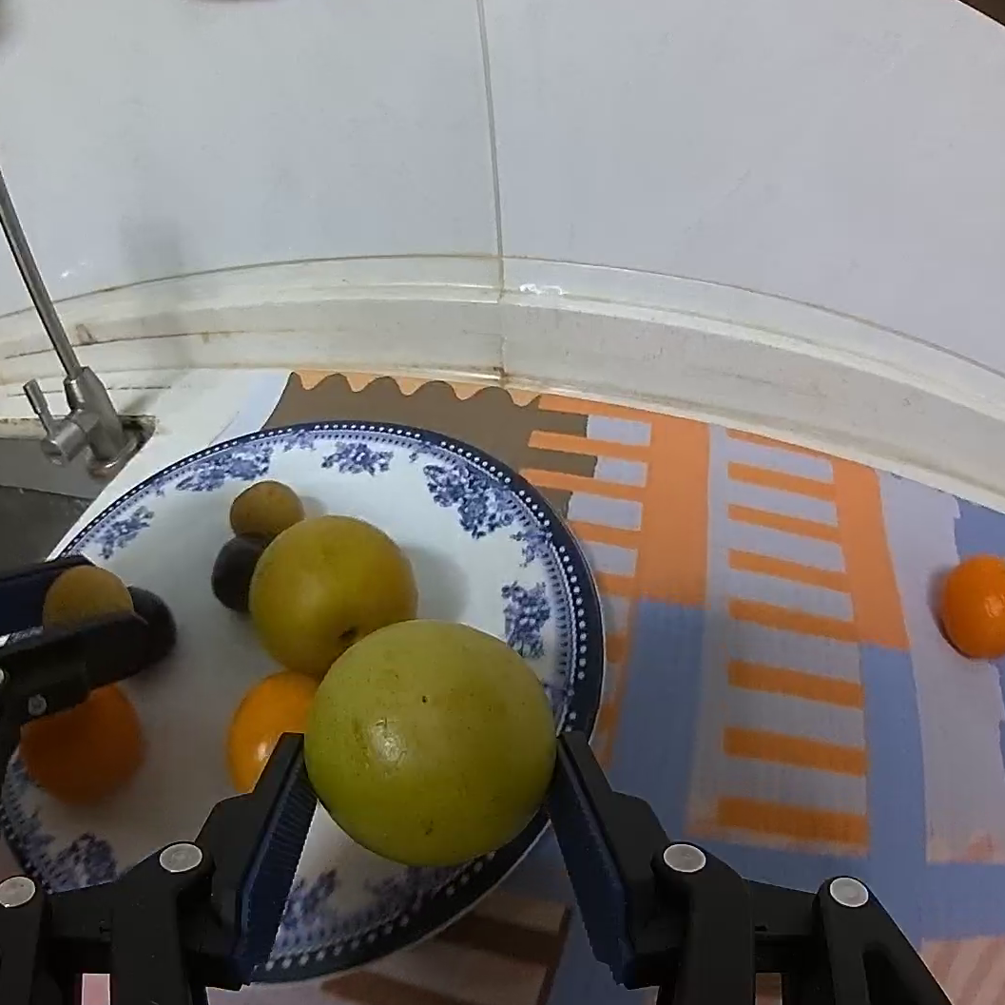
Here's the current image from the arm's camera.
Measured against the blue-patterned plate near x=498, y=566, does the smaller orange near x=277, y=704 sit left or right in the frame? Left
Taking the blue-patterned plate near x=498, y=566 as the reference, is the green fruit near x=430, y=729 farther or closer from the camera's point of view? Closer
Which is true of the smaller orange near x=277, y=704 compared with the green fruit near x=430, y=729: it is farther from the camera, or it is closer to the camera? Farther
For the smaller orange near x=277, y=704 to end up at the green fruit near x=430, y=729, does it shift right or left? Right
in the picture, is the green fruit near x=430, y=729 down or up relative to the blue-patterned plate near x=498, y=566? Down
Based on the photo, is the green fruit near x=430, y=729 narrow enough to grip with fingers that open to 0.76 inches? No
